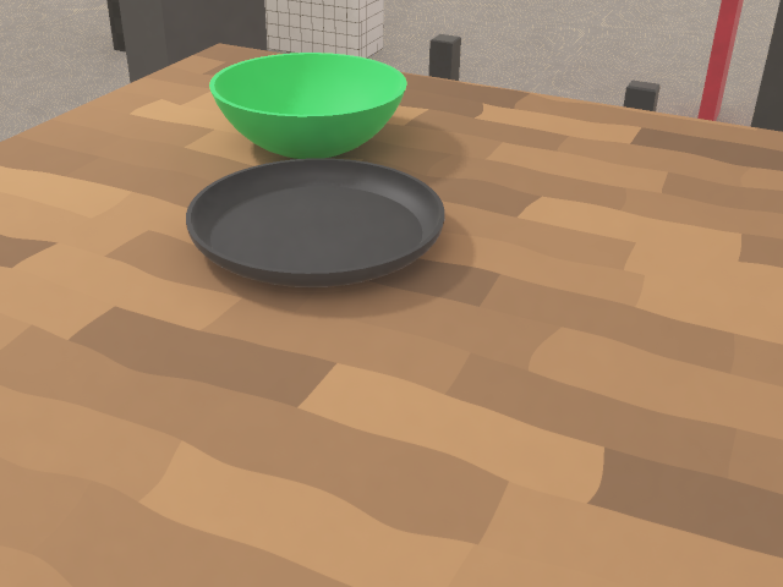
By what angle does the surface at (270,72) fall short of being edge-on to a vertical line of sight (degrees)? 24
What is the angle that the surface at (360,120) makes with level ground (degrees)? 68
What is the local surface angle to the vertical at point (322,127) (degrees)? 23
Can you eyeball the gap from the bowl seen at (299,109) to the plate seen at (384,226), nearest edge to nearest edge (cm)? 1.4
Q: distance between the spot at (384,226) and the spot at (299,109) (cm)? 17.1
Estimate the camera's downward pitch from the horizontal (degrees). 32
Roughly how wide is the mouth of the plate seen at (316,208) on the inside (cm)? 12.6
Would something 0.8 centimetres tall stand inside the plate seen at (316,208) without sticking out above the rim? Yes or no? Yes.
